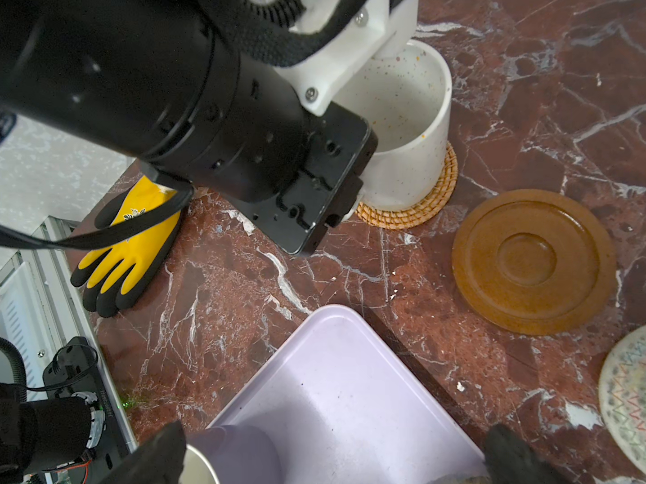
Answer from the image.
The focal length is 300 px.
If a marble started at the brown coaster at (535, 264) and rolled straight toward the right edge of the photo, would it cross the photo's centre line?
No
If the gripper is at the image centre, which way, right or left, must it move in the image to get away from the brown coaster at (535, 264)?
Left
